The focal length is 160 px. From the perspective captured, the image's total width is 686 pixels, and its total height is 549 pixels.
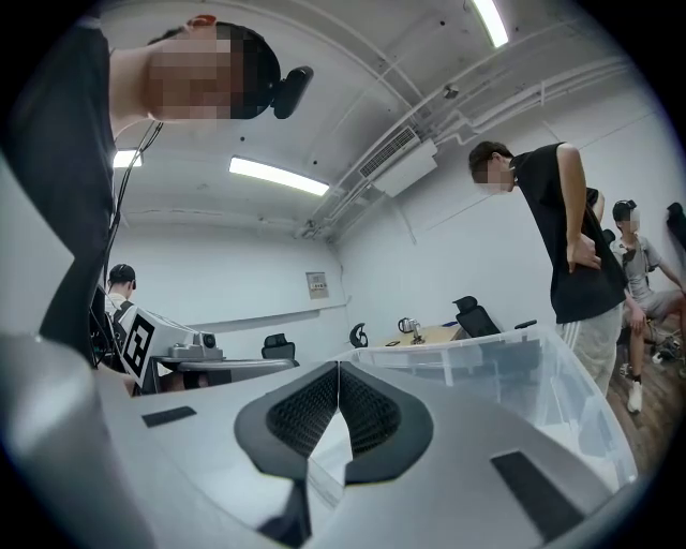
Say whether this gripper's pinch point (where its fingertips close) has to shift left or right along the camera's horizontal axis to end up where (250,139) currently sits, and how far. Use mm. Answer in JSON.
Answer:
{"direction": "left", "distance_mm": 1118}

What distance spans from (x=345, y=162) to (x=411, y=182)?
1054 mm

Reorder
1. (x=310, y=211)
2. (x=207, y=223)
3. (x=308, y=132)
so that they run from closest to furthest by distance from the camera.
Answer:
(x=308, y=132), (x=207, y=223), (x=310, y=211)

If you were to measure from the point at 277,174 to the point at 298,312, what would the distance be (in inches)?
83.10

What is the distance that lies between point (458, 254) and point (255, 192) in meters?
3.103

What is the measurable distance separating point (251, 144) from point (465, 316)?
3.205 metres

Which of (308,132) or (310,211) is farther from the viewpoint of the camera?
(310,211)

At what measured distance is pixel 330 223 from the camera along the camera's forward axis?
3.154 metres

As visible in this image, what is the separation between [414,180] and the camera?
2120mm

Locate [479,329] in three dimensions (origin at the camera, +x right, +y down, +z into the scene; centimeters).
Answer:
(140.5, 52.4, 130.6)

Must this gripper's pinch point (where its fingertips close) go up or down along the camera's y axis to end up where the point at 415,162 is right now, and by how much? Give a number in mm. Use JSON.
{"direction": "up", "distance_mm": 1582}

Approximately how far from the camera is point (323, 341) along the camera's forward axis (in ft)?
9.351

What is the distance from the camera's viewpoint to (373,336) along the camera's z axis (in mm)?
2927

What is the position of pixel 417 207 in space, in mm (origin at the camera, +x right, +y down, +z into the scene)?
(1207, -1112, 2300)

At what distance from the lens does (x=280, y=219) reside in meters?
2.648

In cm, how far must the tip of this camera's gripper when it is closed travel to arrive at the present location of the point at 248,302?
255.1

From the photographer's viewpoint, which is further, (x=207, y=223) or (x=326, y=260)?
(x=326, y=260)

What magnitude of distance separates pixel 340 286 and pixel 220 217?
2.594m

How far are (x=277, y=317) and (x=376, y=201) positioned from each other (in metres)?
2.677

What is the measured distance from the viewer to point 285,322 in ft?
8.317

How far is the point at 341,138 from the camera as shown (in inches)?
70.94

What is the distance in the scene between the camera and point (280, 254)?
9.277 feet

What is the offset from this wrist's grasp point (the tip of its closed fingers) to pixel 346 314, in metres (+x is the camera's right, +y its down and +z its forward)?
(0.131, 0.730, 3.286)

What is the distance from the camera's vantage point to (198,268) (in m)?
1.888

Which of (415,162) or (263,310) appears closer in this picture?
(415,162)

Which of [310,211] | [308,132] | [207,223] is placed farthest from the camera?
[310,211]

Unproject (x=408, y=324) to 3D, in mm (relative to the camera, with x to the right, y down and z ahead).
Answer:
(986, 674, 2203)
